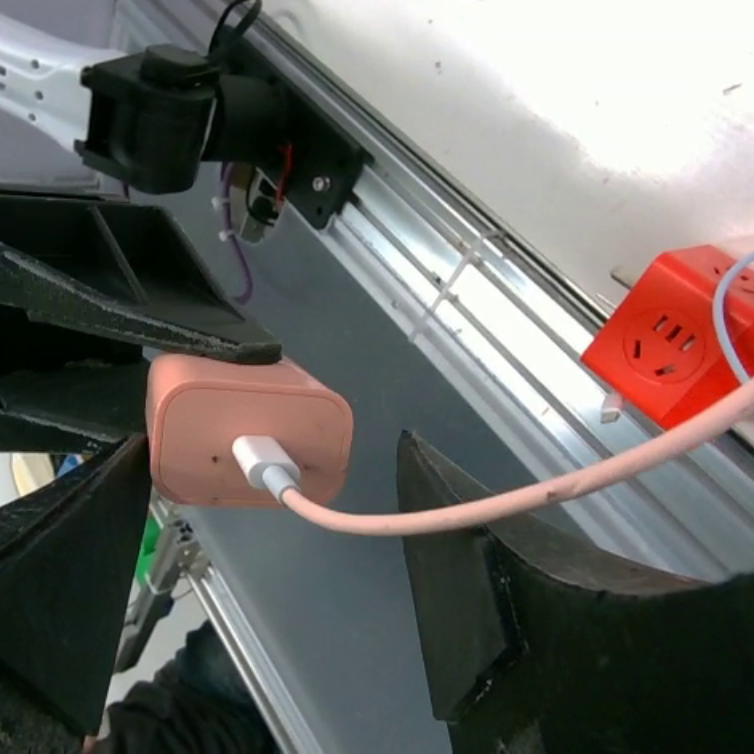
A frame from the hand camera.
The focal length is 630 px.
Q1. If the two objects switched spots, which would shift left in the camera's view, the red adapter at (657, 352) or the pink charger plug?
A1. the red adapter

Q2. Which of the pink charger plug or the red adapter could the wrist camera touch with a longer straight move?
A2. the red adapter

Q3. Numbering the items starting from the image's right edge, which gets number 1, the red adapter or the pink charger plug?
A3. the red adapter

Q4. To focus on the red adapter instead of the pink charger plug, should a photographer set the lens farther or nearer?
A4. farther

